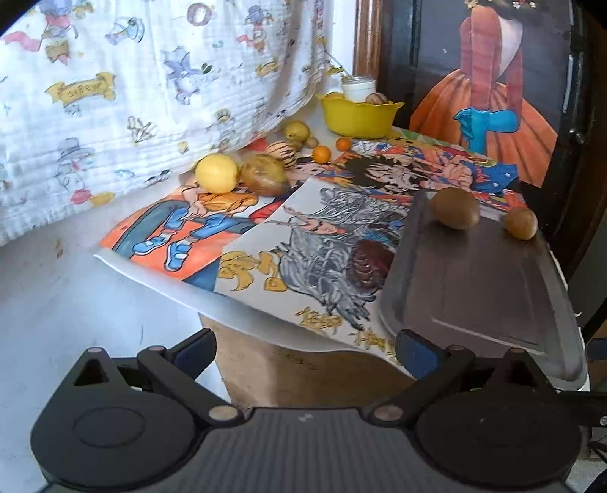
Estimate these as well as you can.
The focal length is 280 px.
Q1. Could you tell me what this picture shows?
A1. A black gripper faces a table with a colourful cartoon covering, on which there are several round fruits, a yellow bowl and a grey tray, with a patterned curtain on the left and a painted figure behind.

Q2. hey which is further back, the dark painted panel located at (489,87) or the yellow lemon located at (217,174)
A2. the dark painted panel

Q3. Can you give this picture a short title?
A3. Fruit on a Cartoon-Covered Table

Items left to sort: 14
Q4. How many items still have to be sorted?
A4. 14 items

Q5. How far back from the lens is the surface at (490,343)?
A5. approximately 0.181 m

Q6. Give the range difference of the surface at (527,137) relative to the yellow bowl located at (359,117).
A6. approximately 0.151 m

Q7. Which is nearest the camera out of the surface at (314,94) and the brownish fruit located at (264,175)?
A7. the brownish fruit located at (264,175)

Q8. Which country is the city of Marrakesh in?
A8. Marrakesh is in Morocco.

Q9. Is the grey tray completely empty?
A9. No, it isn't empty.

